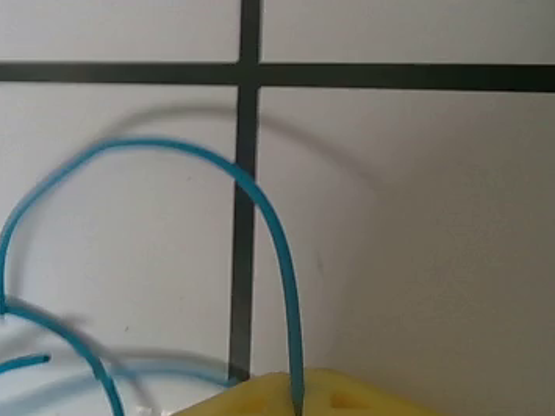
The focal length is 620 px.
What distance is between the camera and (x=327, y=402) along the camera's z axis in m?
0.081

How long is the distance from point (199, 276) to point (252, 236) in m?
0.012

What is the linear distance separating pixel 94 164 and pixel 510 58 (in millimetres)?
72

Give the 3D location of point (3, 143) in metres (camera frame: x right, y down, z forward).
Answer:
(-0.052, -0.012, 0.117)

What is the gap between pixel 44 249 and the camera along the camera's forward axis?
0.117 m

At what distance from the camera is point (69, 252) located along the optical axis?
115 millimetres

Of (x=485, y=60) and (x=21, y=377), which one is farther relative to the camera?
(x=21, y=377)

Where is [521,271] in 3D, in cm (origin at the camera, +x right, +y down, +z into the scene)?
(3.6, 0.9, 9.0)

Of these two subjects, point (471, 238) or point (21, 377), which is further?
point (21, 377)

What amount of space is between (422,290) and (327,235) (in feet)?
0.056

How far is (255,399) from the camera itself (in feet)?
0.271

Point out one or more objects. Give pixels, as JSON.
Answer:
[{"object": "blue cable", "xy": [153, 144]}]

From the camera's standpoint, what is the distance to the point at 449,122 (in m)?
0.091

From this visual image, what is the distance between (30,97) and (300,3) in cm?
5.4

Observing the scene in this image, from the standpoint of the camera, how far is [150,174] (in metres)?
0.108

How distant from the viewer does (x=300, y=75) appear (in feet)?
0.319

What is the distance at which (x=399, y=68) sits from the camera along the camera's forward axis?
92 mm
